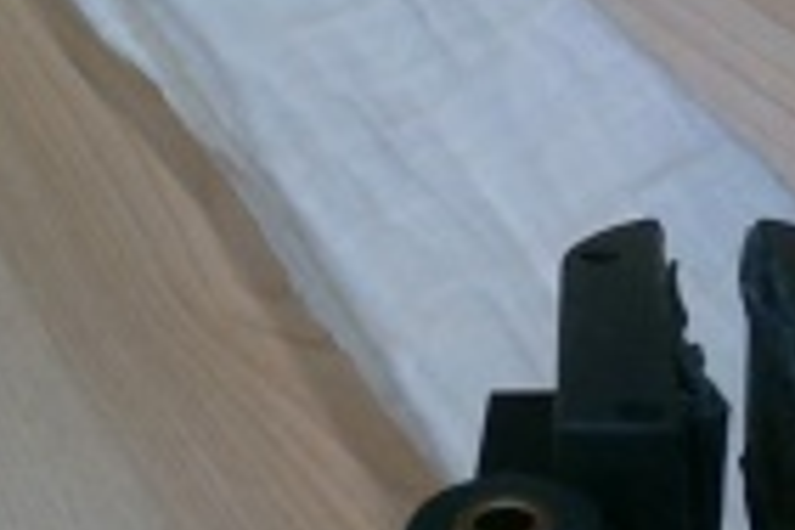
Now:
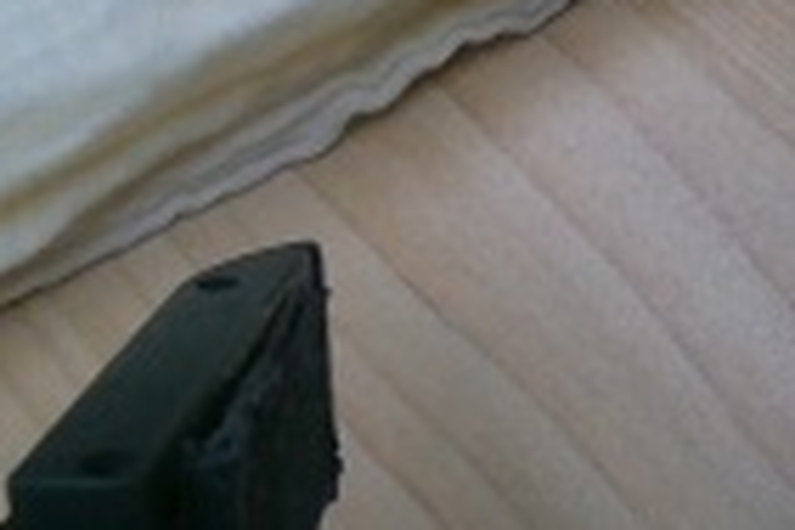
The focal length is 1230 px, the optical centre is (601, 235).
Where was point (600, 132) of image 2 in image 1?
out of view
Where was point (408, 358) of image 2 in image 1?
[784, 53]
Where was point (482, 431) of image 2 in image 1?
out of view
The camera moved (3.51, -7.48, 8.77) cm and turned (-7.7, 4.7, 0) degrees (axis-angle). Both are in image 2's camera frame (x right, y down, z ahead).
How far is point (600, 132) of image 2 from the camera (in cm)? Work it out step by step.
Same point in image 1: out of view, so can't triangulate
Depth by eye ≈ 14.2 cm
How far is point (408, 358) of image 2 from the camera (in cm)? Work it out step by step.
Same point in image 1: (784, 53)
Lens distortion: small
Corrected for the turn = (784, 53) rotated by (7.7, -4.7, 0) degrees = (686, -118)
Parallax in y = -118 - 358 = -476 px
Pixels from centre = -118 - 235 = -353 px
Depth = (focal length * move down - pixels from centre * move ahead) / parallax = (1230 * (-7.48) - (-353) * 8.77) / (-476) = (-9200.4 - (-3095.81)) / (-476) = -6104.59 / (-476) = 12.8 cm
